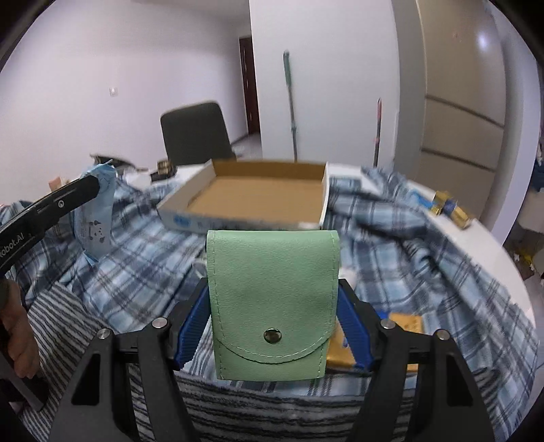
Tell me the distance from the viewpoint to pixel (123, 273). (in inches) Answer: 9.2 inches
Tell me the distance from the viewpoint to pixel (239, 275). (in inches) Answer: 4.1 inches
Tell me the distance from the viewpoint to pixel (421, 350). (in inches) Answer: 2.2 inches
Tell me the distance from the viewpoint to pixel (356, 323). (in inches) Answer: 3.0 inches
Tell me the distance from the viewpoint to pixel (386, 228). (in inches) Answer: 9.3 inches
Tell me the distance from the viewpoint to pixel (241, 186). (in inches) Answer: 15.6 inches
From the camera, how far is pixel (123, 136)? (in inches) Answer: 57.7 inches
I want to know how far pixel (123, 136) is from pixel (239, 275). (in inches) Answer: 83.5 inches
